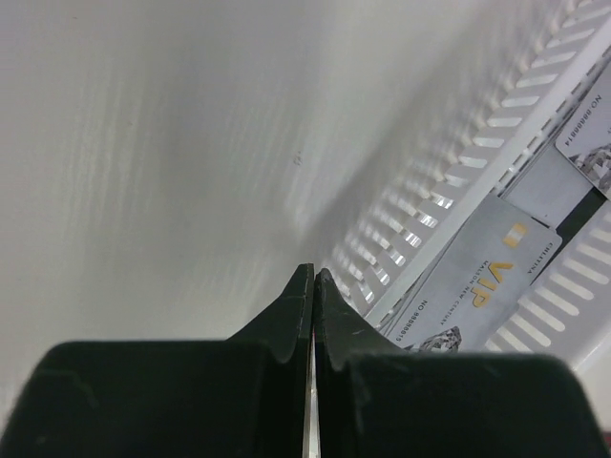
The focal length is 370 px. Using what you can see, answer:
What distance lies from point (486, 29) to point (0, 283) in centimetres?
22.3

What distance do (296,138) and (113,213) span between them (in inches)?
3.13

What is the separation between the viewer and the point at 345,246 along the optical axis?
170 mm

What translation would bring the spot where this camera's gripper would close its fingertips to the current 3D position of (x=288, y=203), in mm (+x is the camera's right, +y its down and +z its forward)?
(-10, -30, 10)

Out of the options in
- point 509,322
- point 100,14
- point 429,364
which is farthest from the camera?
point 509,322

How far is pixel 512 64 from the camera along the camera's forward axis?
0.515 ft

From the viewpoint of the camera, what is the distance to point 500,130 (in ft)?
0.49

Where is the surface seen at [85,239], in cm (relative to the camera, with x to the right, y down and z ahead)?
(-9.1, 0.4, 15.0)

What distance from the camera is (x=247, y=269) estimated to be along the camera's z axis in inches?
6.52

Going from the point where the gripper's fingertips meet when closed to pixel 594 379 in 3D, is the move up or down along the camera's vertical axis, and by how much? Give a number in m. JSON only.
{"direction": "down", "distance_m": 0.071}

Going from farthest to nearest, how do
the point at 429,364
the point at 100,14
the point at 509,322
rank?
the point at 509,322 → the point at 100,14 → the point at 429,364

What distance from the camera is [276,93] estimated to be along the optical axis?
0.478 feet

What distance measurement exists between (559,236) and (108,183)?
20.5 cm

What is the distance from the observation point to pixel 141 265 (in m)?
0.16

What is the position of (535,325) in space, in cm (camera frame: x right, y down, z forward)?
(10.9, 4.7, 17.8)

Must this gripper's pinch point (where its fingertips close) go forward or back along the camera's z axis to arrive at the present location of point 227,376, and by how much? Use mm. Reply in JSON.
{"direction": "back", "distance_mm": 117}

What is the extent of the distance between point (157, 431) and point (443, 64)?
0.538 feet

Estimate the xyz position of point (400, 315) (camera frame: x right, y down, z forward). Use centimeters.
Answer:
(4.4, 4.2, 18.3)

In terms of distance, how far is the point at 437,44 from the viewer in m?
0.15

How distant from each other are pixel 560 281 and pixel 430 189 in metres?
0.08

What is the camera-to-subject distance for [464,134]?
163mm

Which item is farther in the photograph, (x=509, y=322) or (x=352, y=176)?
(x=509, y=322)

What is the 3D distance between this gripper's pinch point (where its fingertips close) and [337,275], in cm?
2.7

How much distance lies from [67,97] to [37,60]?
14 millimetres

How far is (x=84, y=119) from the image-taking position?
13.7 centimetres

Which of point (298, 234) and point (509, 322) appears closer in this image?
point (298, 234)
